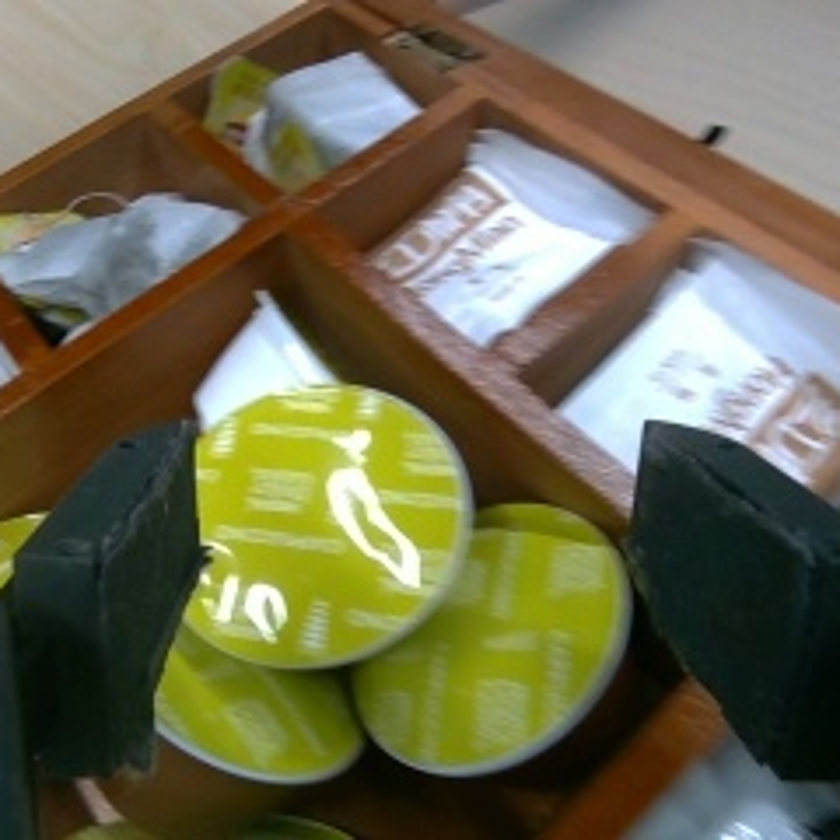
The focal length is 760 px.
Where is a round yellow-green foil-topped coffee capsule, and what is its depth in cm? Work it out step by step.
Pixel: (330, 481)
Endpoints: (322, 666), (340, 386)
Apparent span = sqrt((340 - 322)^2 + (666 - 386)^2) = 281 px
Actual span ≈ 5.0 cm
Distance = focal length * actual span / apparent span = 760 * 5.0 / 281 = 13.5 cm
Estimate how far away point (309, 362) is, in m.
0.152
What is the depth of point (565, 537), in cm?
13.5
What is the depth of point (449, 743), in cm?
12.0
